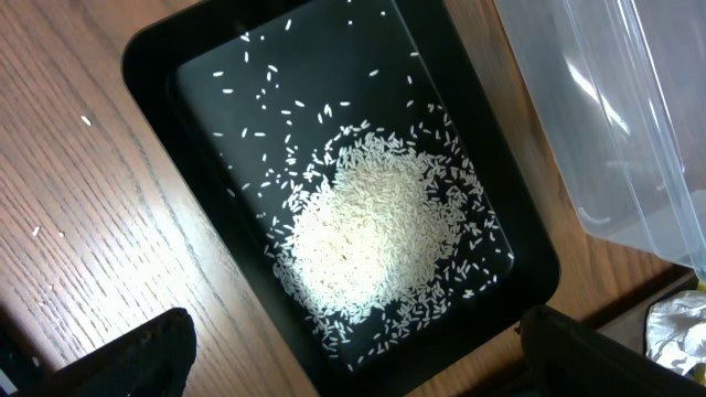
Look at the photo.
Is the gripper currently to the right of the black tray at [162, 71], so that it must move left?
Yes
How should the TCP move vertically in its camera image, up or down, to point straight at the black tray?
up
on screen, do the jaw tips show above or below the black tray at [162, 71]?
Below
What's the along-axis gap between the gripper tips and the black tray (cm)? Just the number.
16.0
